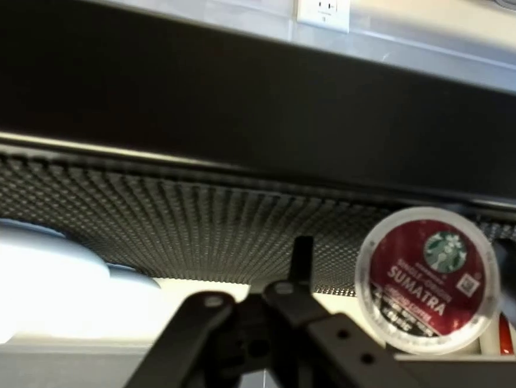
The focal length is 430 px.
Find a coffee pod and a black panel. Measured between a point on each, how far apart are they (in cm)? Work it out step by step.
Coffee pod: at (426, 280), depth ≈ 14.9 cm
Black panel: at (318, 118), depth ≈ 14.0 cm
Offset in the image plane ≈ 6.6 cm
Depth offset = 14.9 − 14.0 = 0.9 cm
Straight-line distance = √(offset in the image plane² + depth offset²) = √(6.6² + 0.9²) = 6.7 cm
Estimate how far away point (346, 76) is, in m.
0.145
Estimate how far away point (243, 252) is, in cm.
25.3
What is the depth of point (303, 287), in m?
0.123
